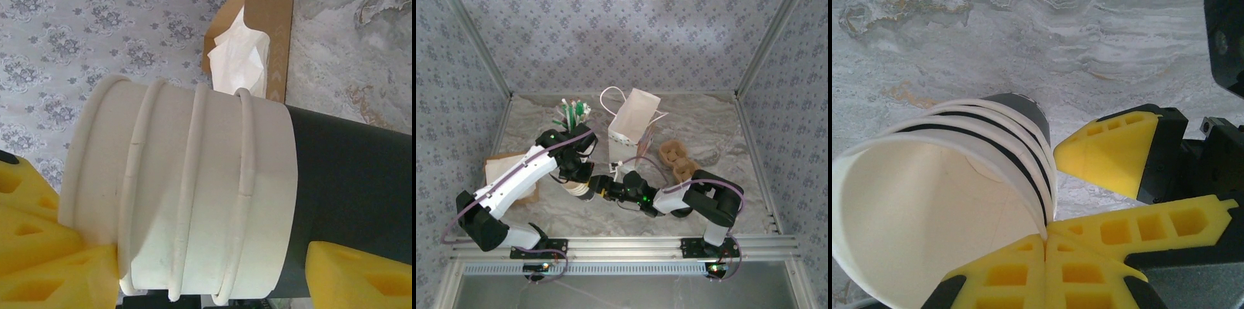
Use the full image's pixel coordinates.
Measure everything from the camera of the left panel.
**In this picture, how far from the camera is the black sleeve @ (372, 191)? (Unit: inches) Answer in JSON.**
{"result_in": 3.7}

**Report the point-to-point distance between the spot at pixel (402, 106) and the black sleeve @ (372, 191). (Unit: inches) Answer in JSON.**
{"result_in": 4.5}

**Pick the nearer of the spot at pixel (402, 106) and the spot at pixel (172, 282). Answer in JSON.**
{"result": "spot at pixel (172, 282)"}

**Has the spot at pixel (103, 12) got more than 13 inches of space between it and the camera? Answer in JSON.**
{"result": true}

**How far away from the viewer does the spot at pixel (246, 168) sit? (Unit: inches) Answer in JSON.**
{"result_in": 3.4}

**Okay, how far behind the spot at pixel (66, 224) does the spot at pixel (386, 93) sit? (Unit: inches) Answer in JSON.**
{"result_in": 4.0}

